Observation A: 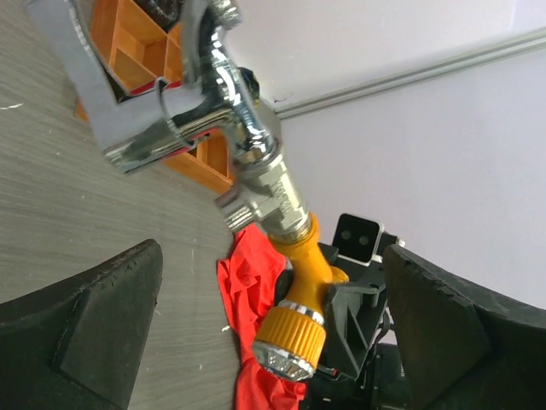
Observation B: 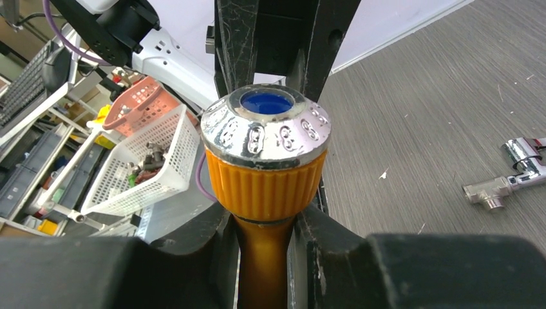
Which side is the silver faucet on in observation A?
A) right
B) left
B) left
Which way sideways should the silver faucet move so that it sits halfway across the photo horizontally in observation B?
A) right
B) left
B) left
